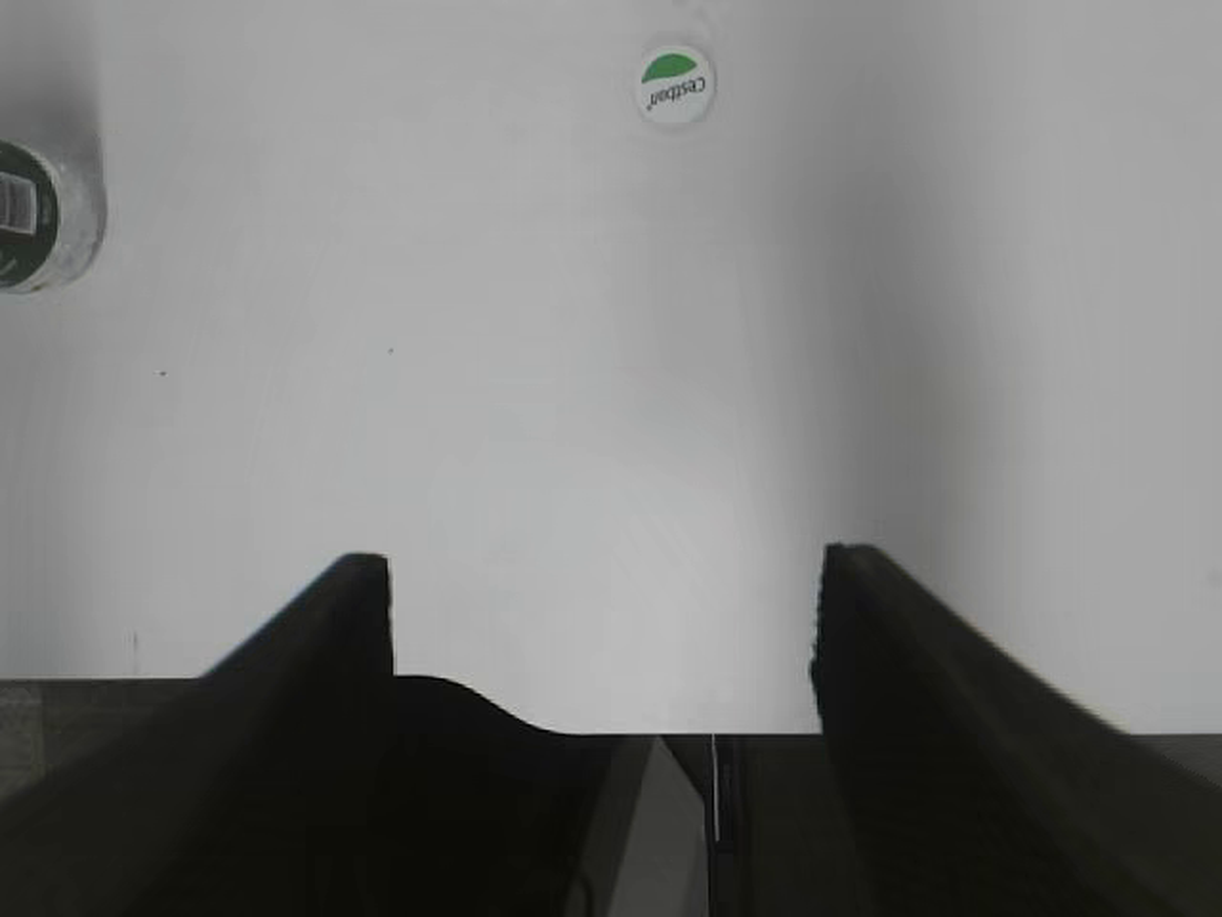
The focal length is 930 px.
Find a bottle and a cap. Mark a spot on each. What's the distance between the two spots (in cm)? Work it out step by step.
Bottle: at (44, 213), depth ≈ 35.7 cm
Cap: at (676, 86), depth ≈ 35.2 cm
Difference across the image ≈ 24.3 cm
Depth difference = 35.7 - 35.2 = 0.5 cm
Total distance = sqrt(difference across the image^2 + depth difference^2) = sqrt(24.3^2 + 0.5^2) = 24.3 cm
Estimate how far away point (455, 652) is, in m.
0.39
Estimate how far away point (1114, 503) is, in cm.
34.7
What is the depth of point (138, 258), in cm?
39.3
